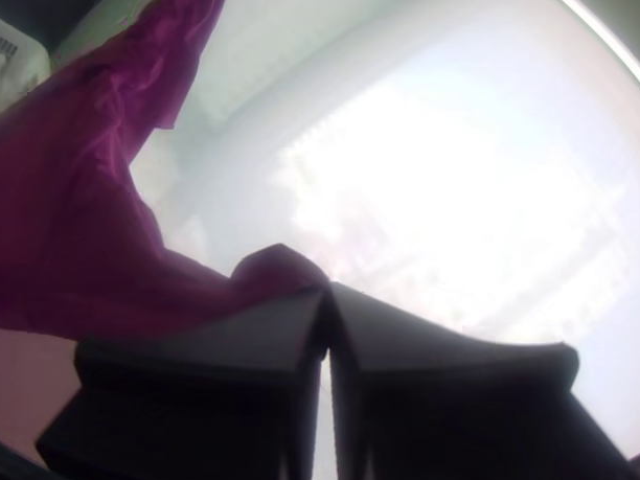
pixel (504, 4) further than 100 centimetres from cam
No.

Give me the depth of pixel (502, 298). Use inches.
Roughly 24.1 inches.

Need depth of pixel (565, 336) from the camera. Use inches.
About 22.3 inches.

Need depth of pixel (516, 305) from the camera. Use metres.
Close to 0.603 metres.

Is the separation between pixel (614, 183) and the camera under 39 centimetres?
No.

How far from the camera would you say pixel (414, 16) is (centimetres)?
About 68.8 centimetres from the camera.

